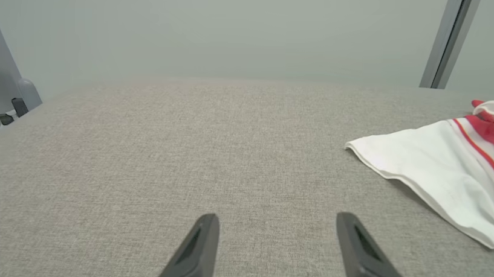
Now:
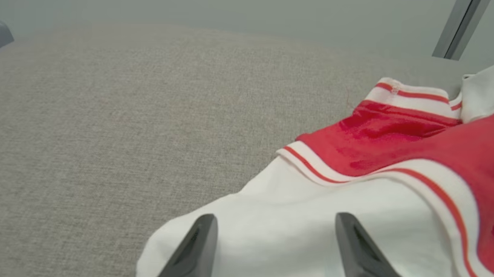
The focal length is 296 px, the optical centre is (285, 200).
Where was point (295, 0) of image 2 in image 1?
[291, 46]
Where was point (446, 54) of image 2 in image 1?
[432, 84]
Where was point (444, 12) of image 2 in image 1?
[426, 46]
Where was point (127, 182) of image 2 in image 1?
[170, 210]
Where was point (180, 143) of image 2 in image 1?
[209, 177]
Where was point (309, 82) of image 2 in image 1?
[311, 119]
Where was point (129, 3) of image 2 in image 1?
[143, 59]
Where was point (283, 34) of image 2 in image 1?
[282, 76]
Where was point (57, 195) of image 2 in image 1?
[115, 223]
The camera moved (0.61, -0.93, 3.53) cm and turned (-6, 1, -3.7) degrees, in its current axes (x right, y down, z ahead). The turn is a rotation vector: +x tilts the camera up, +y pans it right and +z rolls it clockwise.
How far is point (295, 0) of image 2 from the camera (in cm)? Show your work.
Same point in image 1: (291, 46)
Lens distortion: too large to triangulate
Depth ≈ 56.1 cm
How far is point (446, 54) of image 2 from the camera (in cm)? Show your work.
Same point in image 1: (432, 84)
Lens distortion: small
Without the rotation = (432, 84) rotated by (6, -1, 3.7) degrees = (441, 58)
Disparity in x = 441 − 446 = -5 px, too small to triangulate
Depth ≈ 62.9 cm
